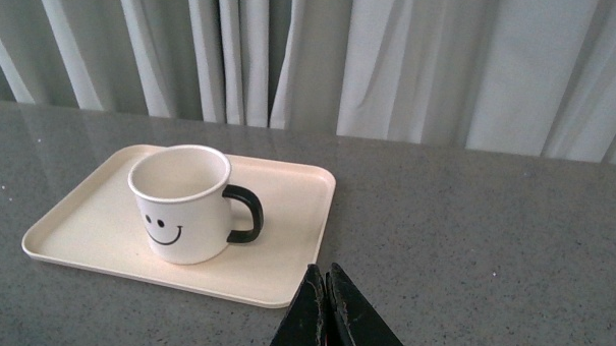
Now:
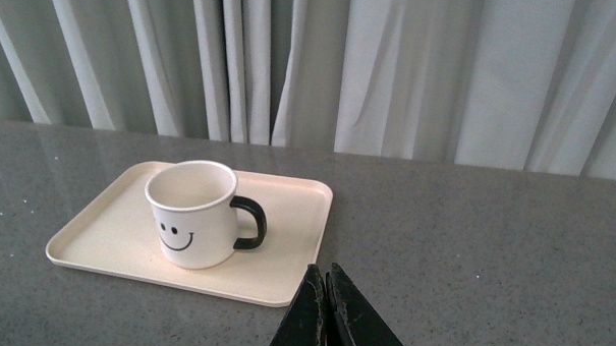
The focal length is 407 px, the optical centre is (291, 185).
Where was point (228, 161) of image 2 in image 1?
[223, 144]
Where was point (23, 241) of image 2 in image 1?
[0, 232]
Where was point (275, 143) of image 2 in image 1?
[274, 126]
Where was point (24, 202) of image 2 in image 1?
[3, 188]
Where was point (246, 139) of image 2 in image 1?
[243, 121]
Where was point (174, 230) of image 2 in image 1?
[161, 223]
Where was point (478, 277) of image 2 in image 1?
[494, 274]
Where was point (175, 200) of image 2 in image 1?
[162, 191]
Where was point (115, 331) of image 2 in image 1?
[95, 334]
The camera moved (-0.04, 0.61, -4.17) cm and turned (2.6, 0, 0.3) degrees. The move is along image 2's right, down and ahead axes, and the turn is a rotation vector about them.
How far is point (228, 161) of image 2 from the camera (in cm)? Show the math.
Same point in image 1: (223, 144)
Lens distortion: small
Corrected for the turn = (223, 144) rotated by (-2.6, 0, -0.3) degrees = (223, 163)
Disparity in x = 223 − 228 = -5 px, too small to triangulate
Depth ≈ 66.9 cm
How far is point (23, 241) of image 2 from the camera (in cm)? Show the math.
Same point in image 1: (0, 232)
Lens distortion: small
Corrected for the turn = (0, 232) rotated by (-2.6, 0, -0.3) degrees = (-2, 252)
Disparity in x = -2 − 23 = -25 px
Pixels from centre = -2 − 291 = -293 px
Depth = (focal length × move right − pixels from centre × move ahead) / disparity = (407 × (-0.04) − (-293) × (-4.17)) / (-25) = (-16.28 − 1221.81) / (-25) = -1238.09 / (-25) = 49.5 cm
